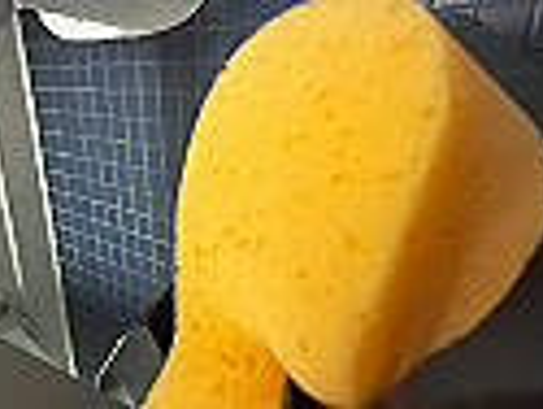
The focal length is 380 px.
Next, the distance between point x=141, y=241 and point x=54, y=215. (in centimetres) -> 37.5 cm
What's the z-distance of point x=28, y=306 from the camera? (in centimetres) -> 107.5 cm
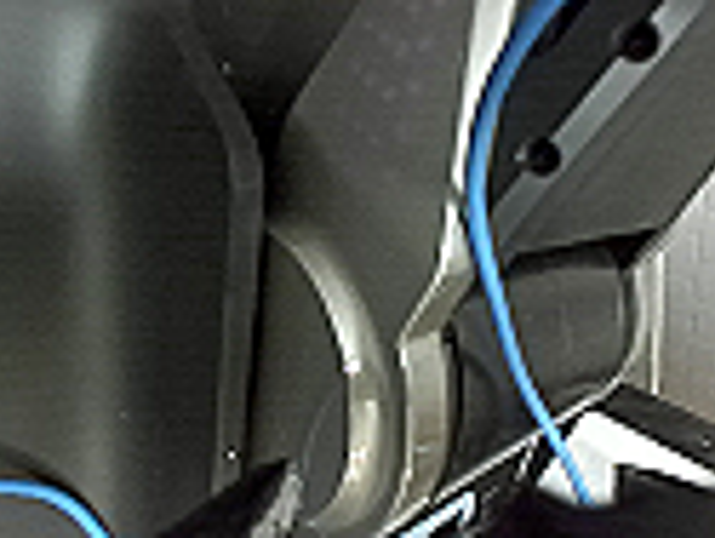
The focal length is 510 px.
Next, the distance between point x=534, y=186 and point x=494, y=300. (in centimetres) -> 2.9 cm
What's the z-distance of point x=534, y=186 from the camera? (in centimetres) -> 11.9 cm
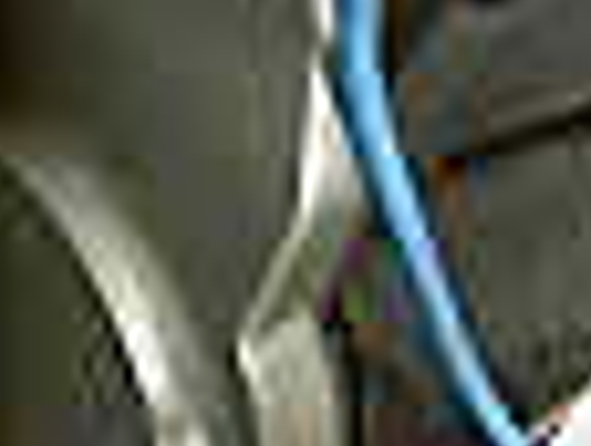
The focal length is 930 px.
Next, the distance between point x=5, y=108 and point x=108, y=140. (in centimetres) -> 2.2 cm
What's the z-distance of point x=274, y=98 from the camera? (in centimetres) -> 11.7 cm
